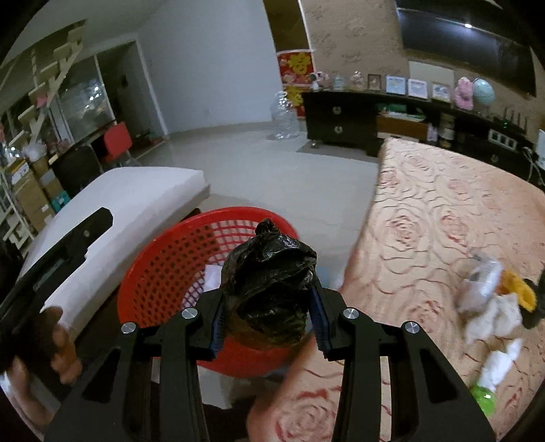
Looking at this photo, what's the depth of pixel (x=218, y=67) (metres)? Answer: 1.803 m.
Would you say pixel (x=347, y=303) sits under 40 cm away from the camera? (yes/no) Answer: Yes.
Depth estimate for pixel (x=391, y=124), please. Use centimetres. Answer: 106.0 cm.
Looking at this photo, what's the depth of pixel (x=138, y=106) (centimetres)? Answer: 290.8 cm.
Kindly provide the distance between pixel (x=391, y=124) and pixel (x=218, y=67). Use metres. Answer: 1.899 m.
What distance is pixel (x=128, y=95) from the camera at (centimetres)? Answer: 283.7 cm.
